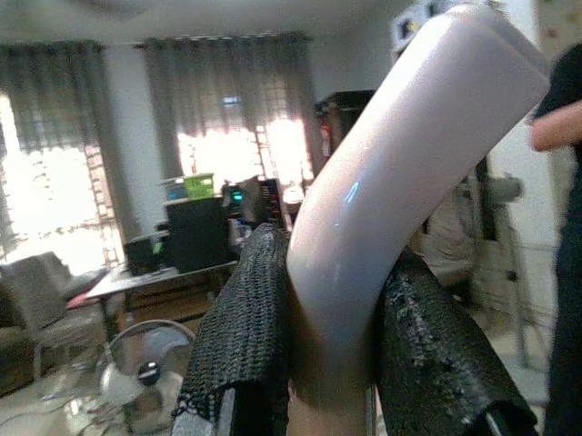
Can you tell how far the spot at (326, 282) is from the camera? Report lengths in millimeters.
70 millimeters.
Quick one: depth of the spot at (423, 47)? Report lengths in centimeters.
Roughly 7.0 centimeters from the viewpoint.
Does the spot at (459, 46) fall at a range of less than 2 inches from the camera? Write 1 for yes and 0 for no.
0
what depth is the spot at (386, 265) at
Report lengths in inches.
Close to 2.8 inches.
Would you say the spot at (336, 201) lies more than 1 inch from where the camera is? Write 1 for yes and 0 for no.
1
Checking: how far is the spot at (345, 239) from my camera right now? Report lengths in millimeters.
Depth: 69 millimeters.
